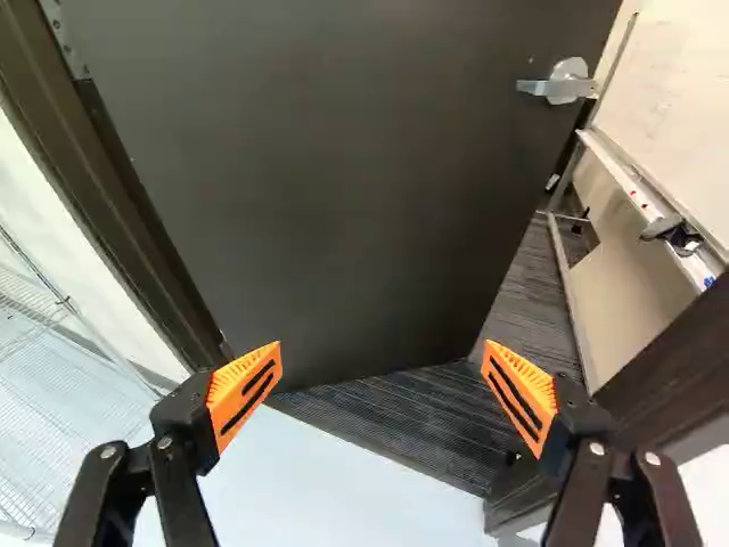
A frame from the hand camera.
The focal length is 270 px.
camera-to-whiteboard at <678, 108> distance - 857 millimetres
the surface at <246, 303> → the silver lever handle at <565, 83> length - 853 millimetres
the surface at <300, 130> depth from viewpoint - 492 millimetres
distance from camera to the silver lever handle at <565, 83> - 479 millimetres
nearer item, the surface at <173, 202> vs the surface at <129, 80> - the surface at <129, 80>
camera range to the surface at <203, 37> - 385 millimetres
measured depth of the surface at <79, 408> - 1010 millimetres
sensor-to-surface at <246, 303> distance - 744 millimetres
